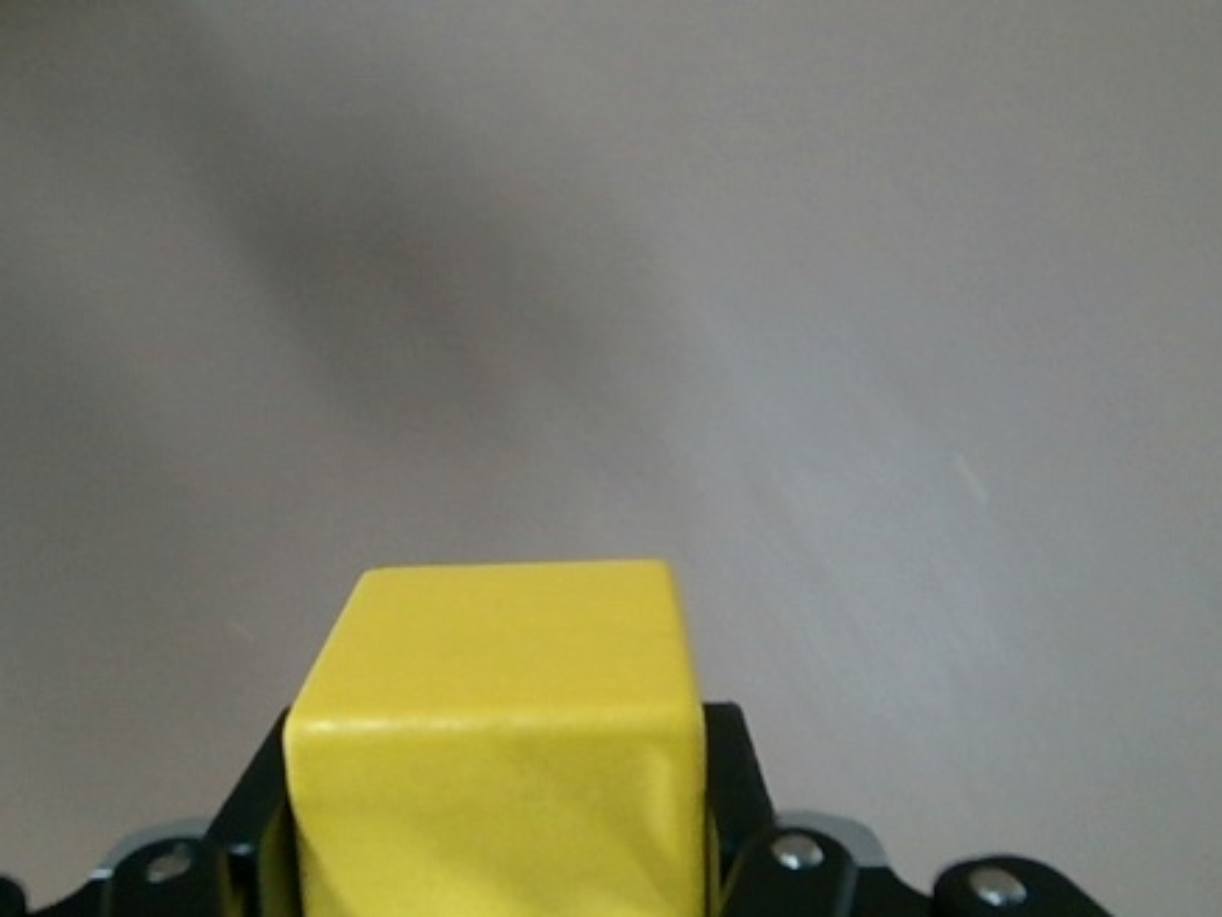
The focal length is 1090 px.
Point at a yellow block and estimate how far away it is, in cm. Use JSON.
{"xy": [493, 733], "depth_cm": 12.5}
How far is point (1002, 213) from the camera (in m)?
0.40
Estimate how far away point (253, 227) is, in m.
0.41
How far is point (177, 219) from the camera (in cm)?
41.3
